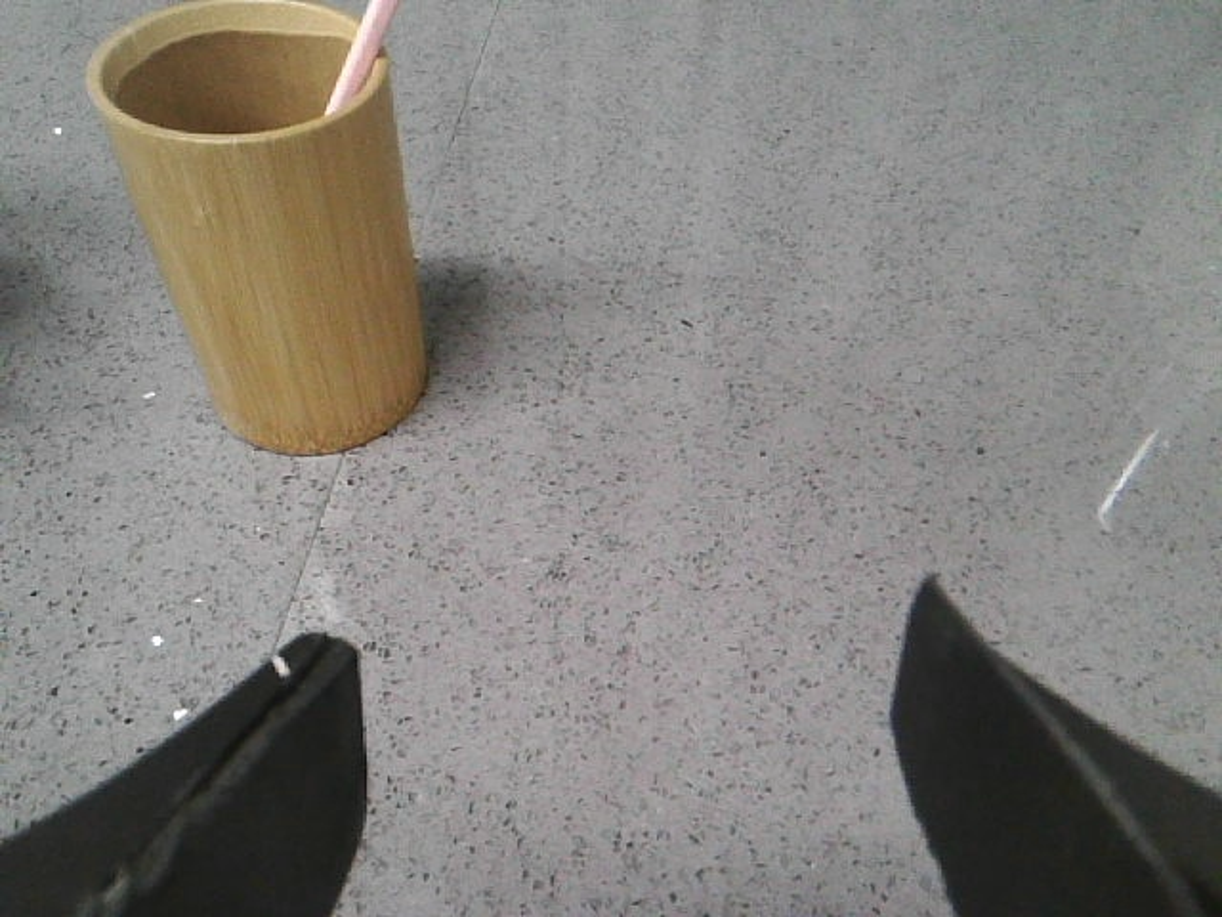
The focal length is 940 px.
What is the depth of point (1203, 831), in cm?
6.9
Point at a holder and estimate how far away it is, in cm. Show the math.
Position in the image: (270, 230)
Edge pixels: (149, 237), (408, 215)
Span in pixels = sqrt((408 - 149)^2 + (237 - 215)^2) = 260 px
Actual span ≈ 7.8 cm
Distance = focal length * actual span / span in pixels = 940 * 7.8 / 260 = 28.2 cm
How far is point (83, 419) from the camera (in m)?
0.353
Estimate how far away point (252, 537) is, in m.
0.322
